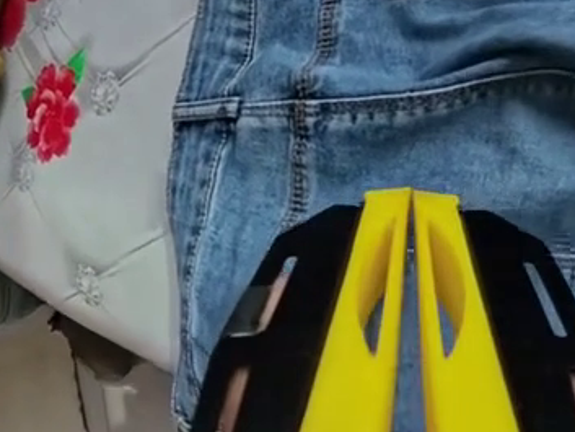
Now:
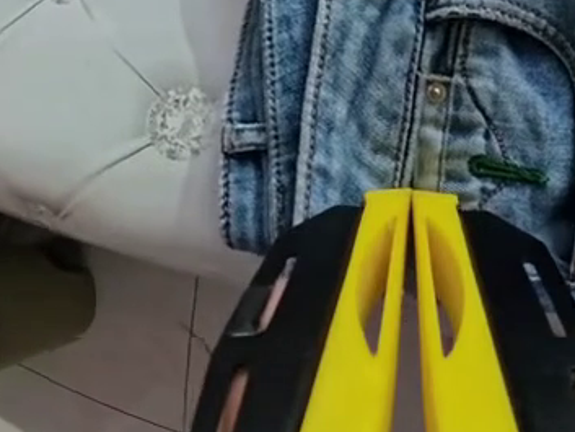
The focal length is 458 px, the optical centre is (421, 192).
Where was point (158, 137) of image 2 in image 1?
hidden
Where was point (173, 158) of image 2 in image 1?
hidden
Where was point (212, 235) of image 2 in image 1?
out of view
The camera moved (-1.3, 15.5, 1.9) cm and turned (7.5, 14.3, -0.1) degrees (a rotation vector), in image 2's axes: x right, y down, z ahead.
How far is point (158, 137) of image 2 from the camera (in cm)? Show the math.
In image 1: hidden, so can't triangulate
Depth by eye ≈ 18.2 cm
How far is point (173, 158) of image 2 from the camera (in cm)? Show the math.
In image 1: hidden, so can't triangulate
Depth by eye ≈ 18.3 cm
